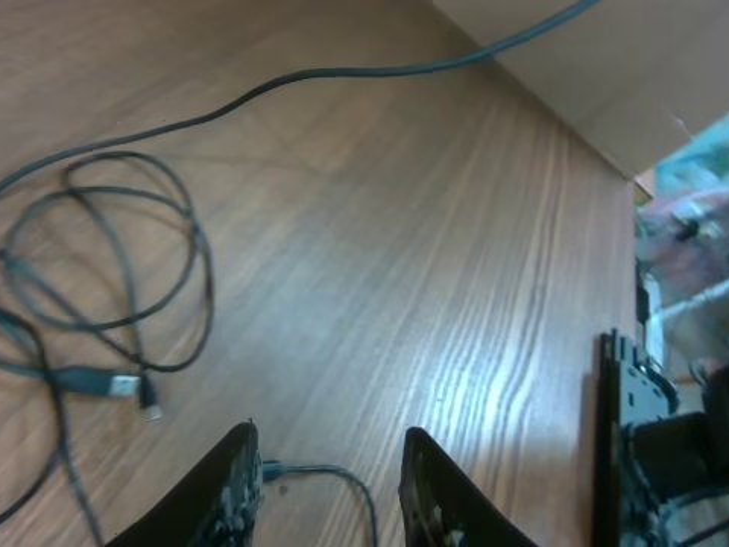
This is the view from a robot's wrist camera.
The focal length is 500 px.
Looking through the camera, the plug at x=110, y=385 is about 0.269 metres away.
The front-to-back separation from pixel x=34, y=335 back to pixel x=681, y=486 is 0.150 metres.
Looking through the camera, pixel x=93, y=368 is about 0.271 metres away.
In this image, the depth of pixel x=315, y=246 is roughly 0.404 metres.
From the lens, pixel x=166, y=448 is about 0.273 metres away.
The plug at x=110, y=385 lies at a distance from pixel x=315, y=246 of about 0.190 metres.
